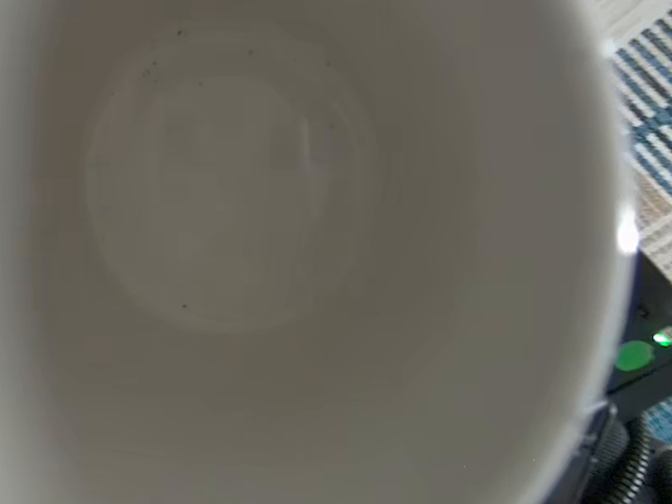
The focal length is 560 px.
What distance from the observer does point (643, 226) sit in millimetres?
743

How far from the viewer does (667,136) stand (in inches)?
28.76

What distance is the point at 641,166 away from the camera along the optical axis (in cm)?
73.8

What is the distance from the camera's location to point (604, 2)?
72.7cm
